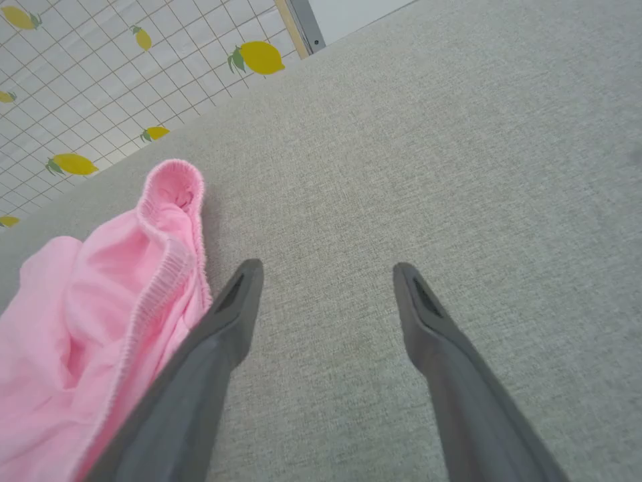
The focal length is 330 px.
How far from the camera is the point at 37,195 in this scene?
92.3 centimetres

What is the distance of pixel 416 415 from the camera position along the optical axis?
0.129m

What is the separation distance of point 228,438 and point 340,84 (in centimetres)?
25.7

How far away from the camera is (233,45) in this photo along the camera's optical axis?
2.394 feet

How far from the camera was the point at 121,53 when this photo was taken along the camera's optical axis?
699 mm

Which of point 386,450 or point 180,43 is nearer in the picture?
point 386,450

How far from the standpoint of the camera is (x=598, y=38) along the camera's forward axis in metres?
0.196

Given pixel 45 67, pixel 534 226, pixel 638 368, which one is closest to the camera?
pixel 638 368

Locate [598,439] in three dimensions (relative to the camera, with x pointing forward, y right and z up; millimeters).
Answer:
(107, 92, -66)

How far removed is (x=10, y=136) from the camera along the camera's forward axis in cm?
78.1

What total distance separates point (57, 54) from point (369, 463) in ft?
3.056

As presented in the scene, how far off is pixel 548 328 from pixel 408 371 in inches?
2.22

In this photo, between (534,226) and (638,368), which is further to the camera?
(534,226)

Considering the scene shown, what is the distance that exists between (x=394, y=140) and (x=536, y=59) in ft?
0.333

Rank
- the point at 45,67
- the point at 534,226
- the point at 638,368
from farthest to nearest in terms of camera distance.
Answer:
the point at 45,67 → the point at 534,226 → the point at 638,368

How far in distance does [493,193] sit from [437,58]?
0.445ft

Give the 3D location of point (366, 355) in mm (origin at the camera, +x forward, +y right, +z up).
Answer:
(147, 20, -50)

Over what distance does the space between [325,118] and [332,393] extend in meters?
0.190

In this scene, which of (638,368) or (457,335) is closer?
(457,335)

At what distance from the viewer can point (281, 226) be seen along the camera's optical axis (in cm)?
20.3

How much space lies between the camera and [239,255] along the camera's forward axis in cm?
20.3

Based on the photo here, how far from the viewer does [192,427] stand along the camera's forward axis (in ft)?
0.205

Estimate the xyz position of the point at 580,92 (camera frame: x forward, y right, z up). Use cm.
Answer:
(17.9, 14.2, 8.2)
